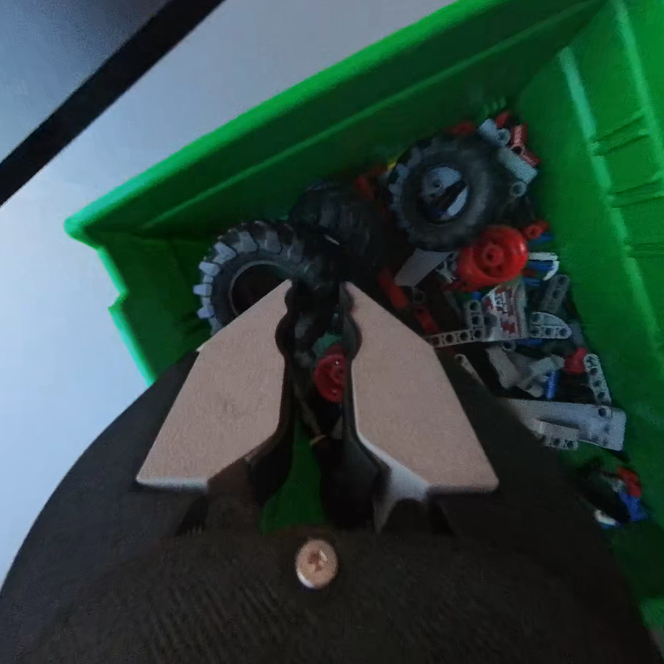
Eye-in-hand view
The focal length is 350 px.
From where the camera stands, is the spot at pixel <138, 413> or the spot at pixel <286, 172> closer? the spot at pixel <138, 413>
Could you estimate how far the spot at pixel <400, 350> is from the camera? 96 millimetres
Which is nearest the camera out of the spot at pixel <417, 464> and the spot at pixel <526, 4>? the spot at pixel <417, 464>
